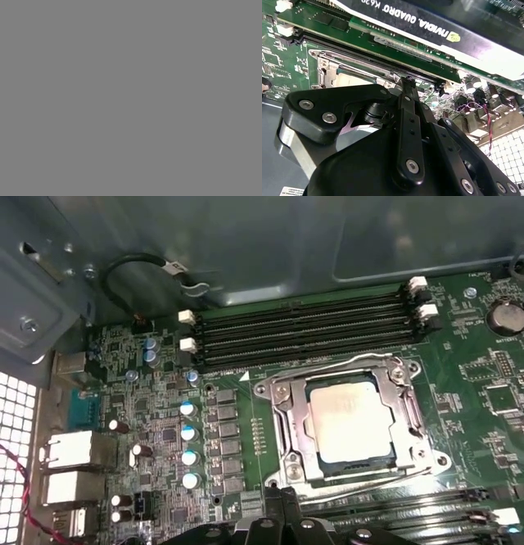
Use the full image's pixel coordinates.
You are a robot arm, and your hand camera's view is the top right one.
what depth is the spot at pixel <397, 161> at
2.5 in
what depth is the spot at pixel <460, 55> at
2.5 in
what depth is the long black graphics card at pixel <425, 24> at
2.2 in
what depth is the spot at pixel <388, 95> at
4.6 in
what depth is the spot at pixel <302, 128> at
2.7 in
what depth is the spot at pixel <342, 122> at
3.0 in
